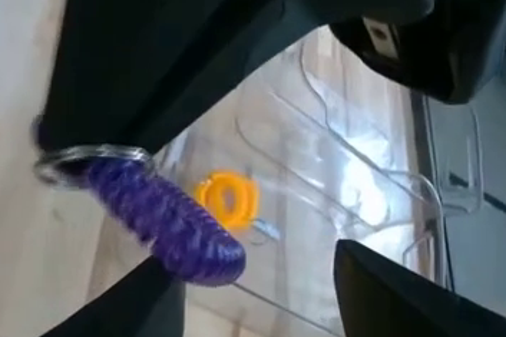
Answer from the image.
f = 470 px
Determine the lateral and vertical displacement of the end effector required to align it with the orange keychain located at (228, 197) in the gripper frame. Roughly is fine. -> Left: 9 mm, down: 97 mm
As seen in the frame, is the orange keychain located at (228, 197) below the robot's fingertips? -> No
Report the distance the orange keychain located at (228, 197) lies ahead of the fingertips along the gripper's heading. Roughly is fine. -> 283 mm
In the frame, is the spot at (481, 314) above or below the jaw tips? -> Below
